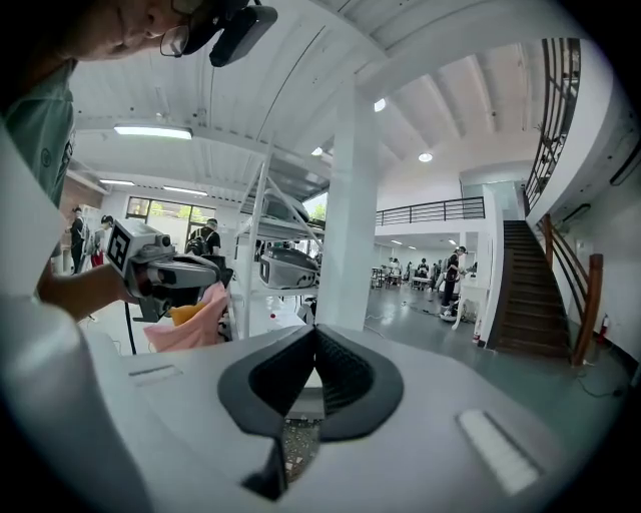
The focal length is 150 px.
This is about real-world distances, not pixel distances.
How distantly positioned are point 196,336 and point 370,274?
4.738ft

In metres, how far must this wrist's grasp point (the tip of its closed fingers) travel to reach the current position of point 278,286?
0.91

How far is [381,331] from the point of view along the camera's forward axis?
2001 mm

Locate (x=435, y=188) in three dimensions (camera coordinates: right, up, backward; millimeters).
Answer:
(4578, 2502, -4804)

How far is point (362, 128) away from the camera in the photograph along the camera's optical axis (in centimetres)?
86.2

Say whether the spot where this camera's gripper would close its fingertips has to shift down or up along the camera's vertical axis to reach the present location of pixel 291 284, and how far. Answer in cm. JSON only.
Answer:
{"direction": "down", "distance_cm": 15.6}

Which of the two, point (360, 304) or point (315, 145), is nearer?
point (360, 304)

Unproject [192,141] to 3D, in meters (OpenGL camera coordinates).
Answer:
(-2.172, 1.940, -1.836)

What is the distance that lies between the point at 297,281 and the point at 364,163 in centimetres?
89.3

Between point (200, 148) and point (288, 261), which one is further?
point (200, 148)

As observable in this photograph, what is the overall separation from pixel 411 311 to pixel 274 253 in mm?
3200

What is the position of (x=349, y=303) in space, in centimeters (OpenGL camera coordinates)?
(18.3, -29.2, -85.4)

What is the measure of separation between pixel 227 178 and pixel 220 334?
364.4 cm

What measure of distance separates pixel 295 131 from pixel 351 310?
2323 millimetres

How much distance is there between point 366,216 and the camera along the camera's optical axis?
35.06 inches

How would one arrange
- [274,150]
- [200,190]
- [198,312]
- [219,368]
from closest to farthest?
[219,368] < [274,150] < [198,312] < [200,190]

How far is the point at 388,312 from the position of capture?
108.93 inches

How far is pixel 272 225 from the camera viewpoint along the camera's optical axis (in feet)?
3.09

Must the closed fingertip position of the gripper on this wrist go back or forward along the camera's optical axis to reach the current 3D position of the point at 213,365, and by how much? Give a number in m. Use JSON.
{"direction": "back", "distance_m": 0.062}

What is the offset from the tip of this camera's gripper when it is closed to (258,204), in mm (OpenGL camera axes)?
(-329, 329, -713)

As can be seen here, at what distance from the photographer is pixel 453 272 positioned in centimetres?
288.2

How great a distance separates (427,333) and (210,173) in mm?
5442

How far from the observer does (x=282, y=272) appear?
0.97m

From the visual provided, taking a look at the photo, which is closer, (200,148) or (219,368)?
(219,368)

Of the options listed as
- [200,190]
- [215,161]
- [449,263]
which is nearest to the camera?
[215,161]

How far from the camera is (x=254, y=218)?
2.666 ft

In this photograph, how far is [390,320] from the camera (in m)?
2.39
